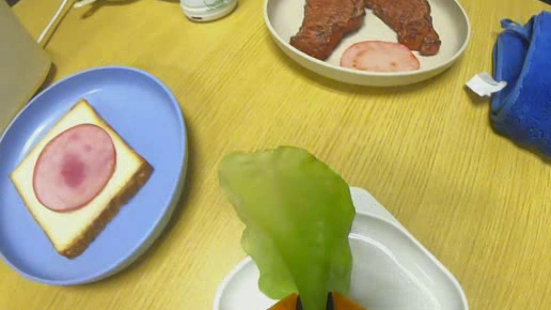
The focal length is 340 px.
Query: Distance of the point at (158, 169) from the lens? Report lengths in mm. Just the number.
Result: 248
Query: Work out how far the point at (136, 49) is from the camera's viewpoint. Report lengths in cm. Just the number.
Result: 33.7
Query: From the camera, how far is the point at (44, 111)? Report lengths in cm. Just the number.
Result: 27.6
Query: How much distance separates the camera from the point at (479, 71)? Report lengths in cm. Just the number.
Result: 26.5
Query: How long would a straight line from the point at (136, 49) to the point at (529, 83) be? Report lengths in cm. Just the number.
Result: 37.3
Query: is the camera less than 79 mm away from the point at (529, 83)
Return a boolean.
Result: false
